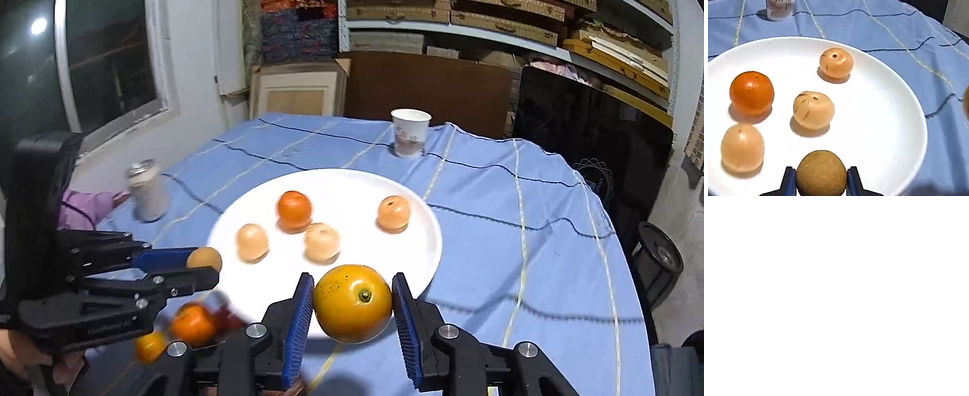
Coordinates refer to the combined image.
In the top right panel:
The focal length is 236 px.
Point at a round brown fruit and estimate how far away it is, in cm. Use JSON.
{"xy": [820, 177], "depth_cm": 10.9}
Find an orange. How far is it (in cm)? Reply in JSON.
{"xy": [752, 93], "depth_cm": 22.0}
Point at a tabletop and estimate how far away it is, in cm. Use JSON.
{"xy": [958, 55], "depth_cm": 42.5}
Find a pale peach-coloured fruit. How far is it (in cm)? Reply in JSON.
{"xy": [742, 147], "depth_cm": 18.0}
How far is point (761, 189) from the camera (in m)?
0.188
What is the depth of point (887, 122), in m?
0.261
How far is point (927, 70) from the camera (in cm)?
36.9
